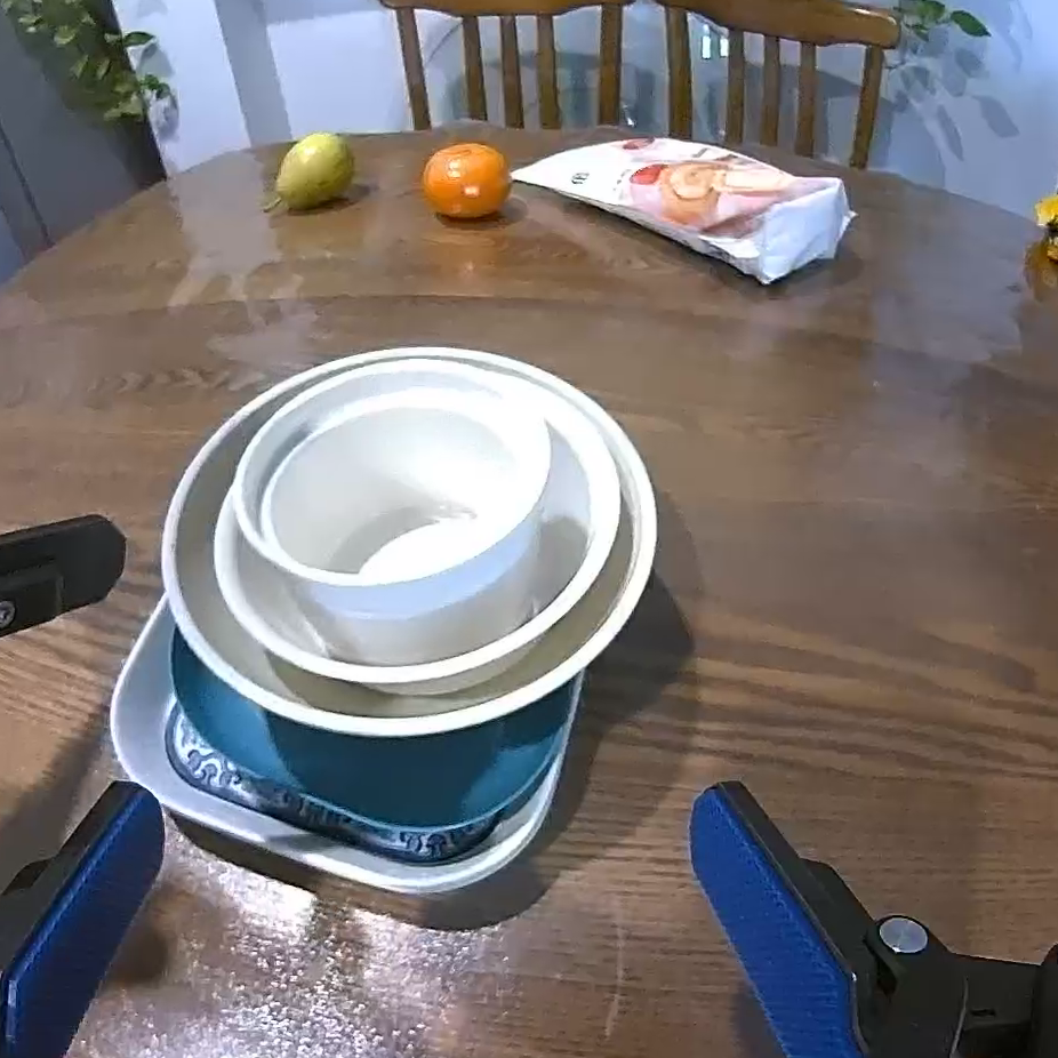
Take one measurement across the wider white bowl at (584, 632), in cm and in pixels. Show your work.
Real span ≈ 13.8 cm
Opposite edges: (163, 566), (656, 516)
Span in the image = √((656 − 163)² + (566 − 516)²) = 496 px
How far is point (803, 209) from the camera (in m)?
0.324
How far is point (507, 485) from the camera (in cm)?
20.0
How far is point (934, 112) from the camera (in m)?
0.890
